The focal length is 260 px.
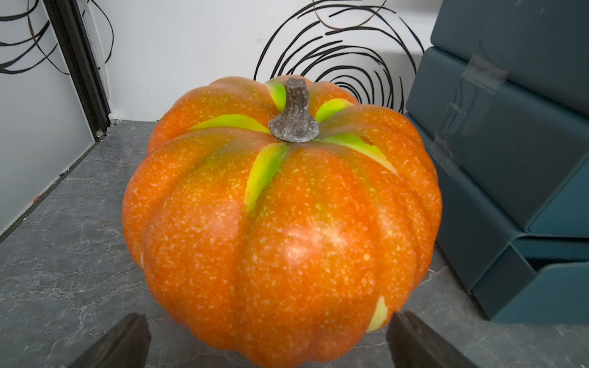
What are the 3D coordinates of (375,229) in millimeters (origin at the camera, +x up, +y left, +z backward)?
(-21, -39, -136)

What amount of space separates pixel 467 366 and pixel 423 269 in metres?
0.098

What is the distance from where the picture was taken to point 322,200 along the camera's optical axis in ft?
0.421

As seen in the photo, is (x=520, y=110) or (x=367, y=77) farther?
(x=367, y=77)

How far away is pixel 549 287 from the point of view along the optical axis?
0.650 ft

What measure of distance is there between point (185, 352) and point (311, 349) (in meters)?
0.105

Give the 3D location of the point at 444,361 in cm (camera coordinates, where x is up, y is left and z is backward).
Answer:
(-4.3, -3.8, -7.4)

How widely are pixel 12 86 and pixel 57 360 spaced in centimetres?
31.7

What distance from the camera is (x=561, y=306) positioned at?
0.218 meters

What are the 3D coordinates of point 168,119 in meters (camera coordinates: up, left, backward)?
(0.044, 0.094, -0.181)

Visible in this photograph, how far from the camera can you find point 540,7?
18.7 centimetres

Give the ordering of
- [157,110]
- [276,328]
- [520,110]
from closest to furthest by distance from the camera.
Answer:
[276,328] → [520,110] → [157,110]

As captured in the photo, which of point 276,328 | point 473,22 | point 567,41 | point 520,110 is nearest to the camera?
point 276,328

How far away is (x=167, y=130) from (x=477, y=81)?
0.255 meters

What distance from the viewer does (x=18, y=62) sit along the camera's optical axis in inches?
11.35

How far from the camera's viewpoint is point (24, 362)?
0.159 metres

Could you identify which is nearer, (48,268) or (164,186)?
(164,186)

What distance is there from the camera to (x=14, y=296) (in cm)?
18.6

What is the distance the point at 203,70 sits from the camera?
43.0 centimetres

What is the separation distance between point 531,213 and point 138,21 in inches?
20.45

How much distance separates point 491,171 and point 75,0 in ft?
1.788

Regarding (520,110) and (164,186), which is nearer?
(164,186)

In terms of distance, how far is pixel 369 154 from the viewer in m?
0.161
